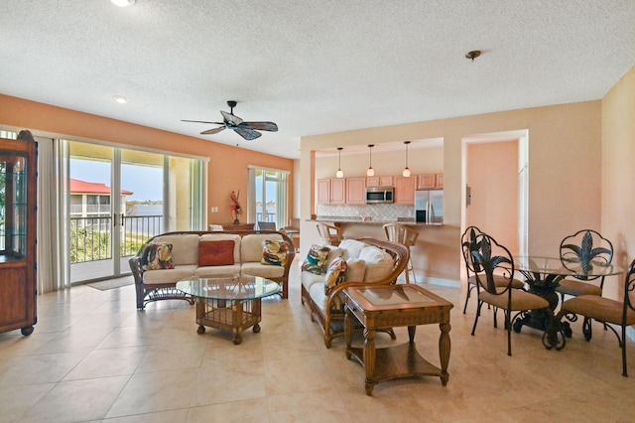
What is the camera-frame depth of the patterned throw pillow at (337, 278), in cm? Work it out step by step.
Opposite edges: (336, 257), (328, 294)
Actual size parallel to the image plane ≈ 35.2 cm
Apparent size = √((336 − 328)² + (294 − 257)²) = 38 px
Focal length ≈ 310 px
Depth = focal length × actual size ÷ apparent size = 310 × 35.2 ÷ 38 = 287.2 cm
